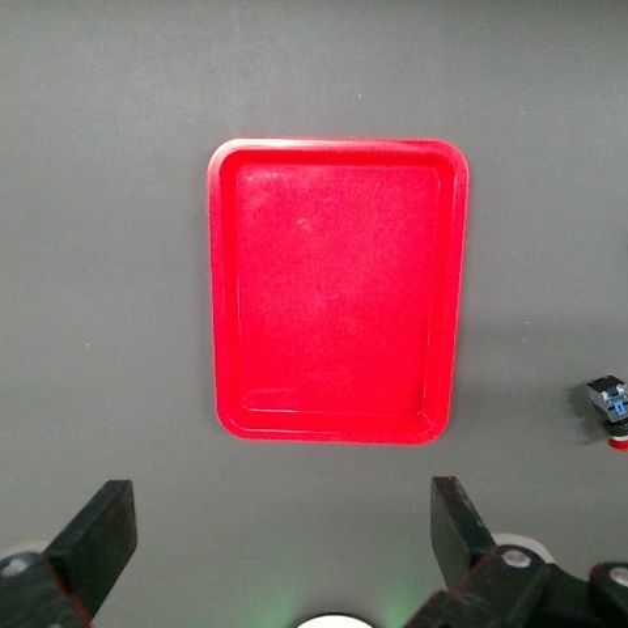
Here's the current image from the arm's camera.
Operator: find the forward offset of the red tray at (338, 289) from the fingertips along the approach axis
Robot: ~41 cm
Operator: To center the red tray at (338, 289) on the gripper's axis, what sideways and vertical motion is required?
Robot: right: 3 cm, then up: 6 cm
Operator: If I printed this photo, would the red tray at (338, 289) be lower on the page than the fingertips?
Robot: no
